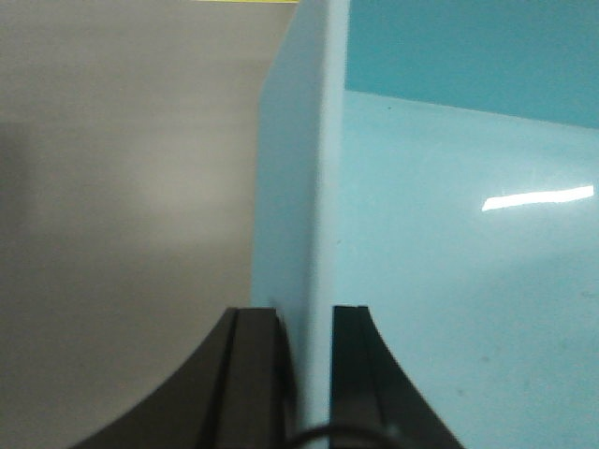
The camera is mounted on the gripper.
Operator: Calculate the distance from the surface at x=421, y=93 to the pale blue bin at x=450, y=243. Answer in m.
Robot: 0.073 metres.
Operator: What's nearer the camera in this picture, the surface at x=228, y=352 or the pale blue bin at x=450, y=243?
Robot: The surface at x=228, y=352.
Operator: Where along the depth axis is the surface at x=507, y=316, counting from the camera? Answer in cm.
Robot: 22.0 centimetres.
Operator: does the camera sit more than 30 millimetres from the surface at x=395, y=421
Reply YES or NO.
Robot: YES.
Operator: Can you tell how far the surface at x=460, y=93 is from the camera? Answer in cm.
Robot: 22.0 centimetres.
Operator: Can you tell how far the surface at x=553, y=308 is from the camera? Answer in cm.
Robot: 22.6 centimetres.
